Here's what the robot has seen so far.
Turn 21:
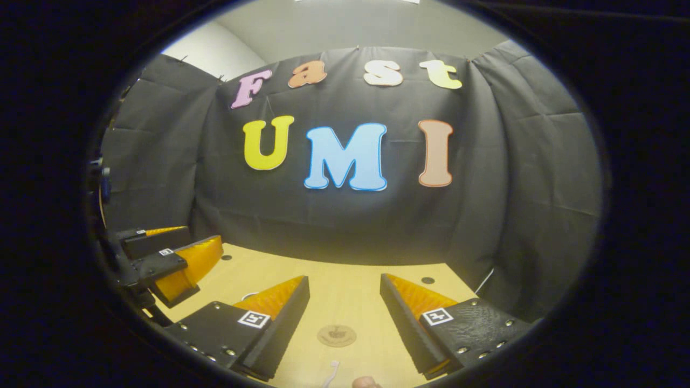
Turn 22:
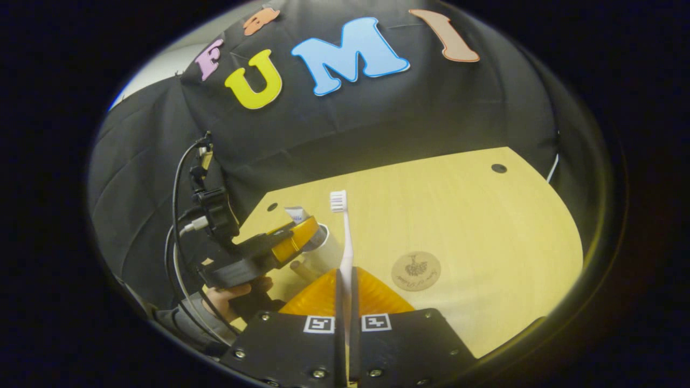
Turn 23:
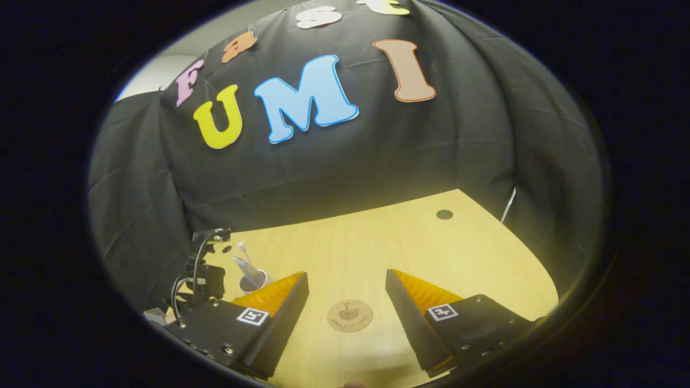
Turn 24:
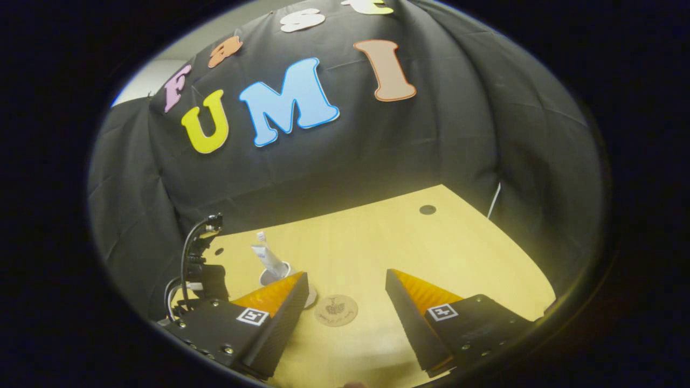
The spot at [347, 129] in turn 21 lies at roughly 69.1cm from the camera.
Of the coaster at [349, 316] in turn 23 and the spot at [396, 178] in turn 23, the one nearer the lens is the coaster at [349, 316] in turn 23.
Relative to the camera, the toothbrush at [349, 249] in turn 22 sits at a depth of 15.5cm.
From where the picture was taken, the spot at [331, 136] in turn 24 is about 54.7cm away.
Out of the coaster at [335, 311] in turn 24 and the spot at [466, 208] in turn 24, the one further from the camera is the spot at [466, 208] in turn 24.
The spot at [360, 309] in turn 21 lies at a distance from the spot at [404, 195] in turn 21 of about 47.7cm.
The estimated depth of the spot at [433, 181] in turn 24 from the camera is 60.7cm.
